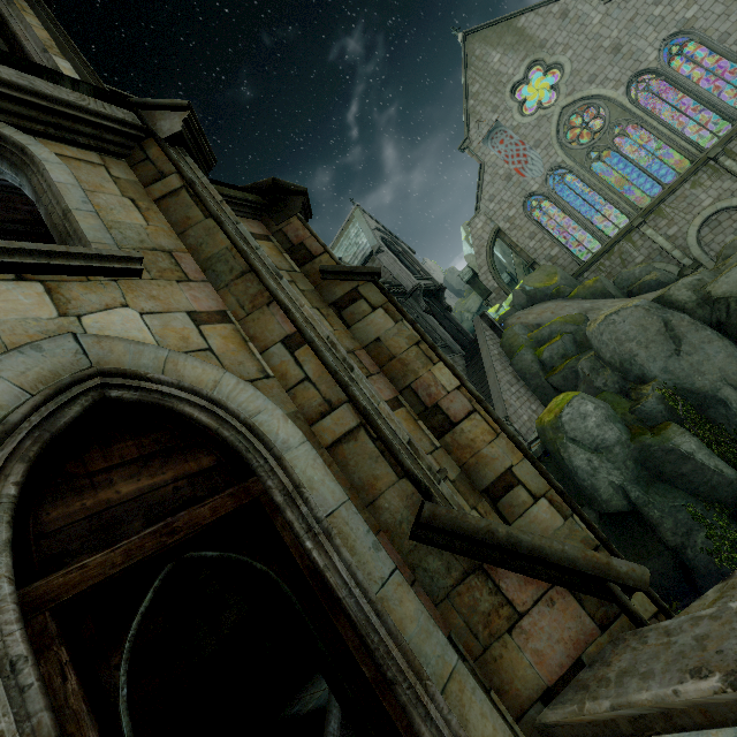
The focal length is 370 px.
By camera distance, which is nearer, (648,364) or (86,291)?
(86,291)

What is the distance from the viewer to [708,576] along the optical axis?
36.6 ft

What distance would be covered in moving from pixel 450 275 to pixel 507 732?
227 feet

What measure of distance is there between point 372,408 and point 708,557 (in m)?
13.8

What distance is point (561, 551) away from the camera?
2984mm

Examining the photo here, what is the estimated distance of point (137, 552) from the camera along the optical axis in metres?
2.09

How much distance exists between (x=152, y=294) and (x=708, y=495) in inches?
621

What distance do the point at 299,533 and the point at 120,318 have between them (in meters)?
2.27

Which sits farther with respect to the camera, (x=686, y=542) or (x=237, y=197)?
(x=686, y=542)

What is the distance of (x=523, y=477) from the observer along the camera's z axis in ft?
16.8

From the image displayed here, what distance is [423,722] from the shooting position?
90.8 inches

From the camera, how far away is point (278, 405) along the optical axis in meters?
3.41

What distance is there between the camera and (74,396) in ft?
7.83

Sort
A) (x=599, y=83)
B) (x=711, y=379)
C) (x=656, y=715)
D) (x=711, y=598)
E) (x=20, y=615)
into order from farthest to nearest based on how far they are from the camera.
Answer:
1. (x=599, y=83)
2. (x=711, y=379)
3. (x=711, y=598)
4. (x=656, y=715)
5. (x=20, y=615)

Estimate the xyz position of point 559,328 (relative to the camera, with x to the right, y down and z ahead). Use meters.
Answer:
(10.76, -2.24, 20.81)

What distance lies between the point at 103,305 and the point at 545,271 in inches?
1156

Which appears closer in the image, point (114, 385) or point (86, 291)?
point (114, 385)

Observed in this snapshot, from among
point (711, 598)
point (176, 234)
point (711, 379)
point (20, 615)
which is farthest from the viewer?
point (711, 379)

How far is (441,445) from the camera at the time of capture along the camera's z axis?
5270 millimetres

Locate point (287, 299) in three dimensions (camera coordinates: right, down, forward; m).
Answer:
(-0.88, -0.74, 3.97)

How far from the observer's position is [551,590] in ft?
9.80

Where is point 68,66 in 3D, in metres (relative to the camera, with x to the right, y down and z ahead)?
(-4.26, -4.29, 5.23)

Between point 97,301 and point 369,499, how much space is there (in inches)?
111
